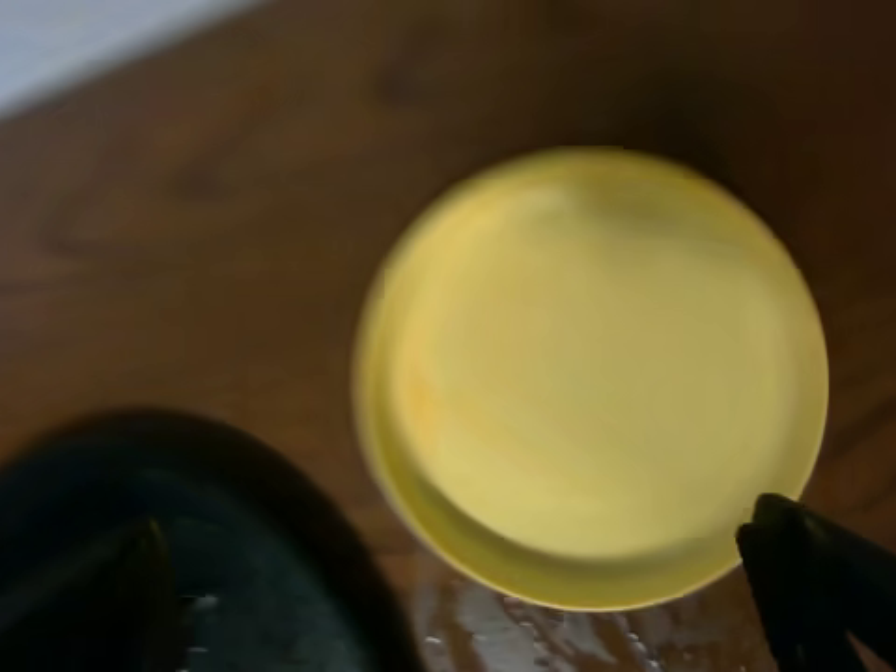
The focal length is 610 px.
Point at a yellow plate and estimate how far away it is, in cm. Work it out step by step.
Position in the image: (590, 361)
Endpoints: (435, 550), (742, 206)
Size in pixels = √((742 - 435)² + (550 - 206)²) = 461 px
Physical size ≈ 18.8 cm
Distance from the camera = focal length · physical size / size in pixels = 610 · 18.8 / 461 = 24.9 cm
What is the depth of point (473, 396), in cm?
28.3
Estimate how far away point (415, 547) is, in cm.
28.7
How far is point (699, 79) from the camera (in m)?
0.279
